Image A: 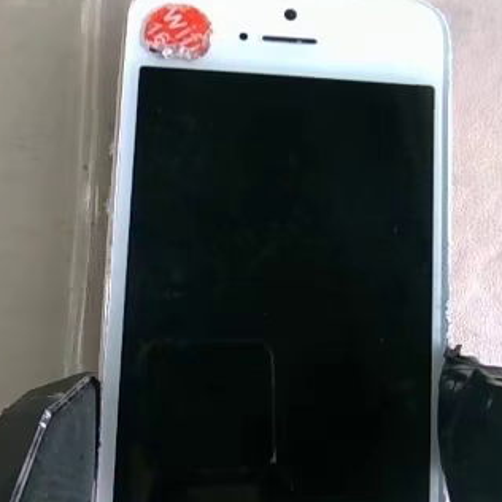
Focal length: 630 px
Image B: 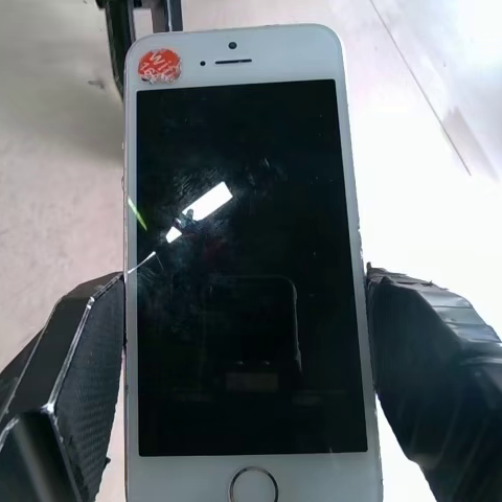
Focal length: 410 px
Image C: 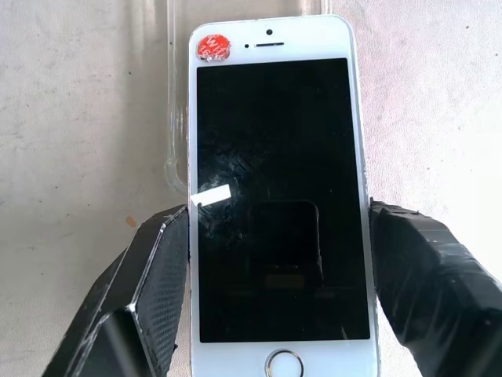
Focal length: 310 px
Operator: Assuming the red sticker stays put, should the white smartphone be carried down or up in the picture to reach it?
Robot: Up
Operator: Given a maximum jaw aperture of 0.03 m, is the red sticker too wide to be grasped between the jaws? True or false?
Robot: False
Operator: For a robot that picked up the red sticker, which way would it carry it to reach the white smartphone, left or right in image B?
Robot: Right
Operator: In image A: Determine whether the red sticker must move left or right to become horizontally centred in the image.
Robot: Right
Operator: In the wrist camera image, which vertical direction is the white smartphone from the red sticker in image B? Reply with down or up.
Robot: Down
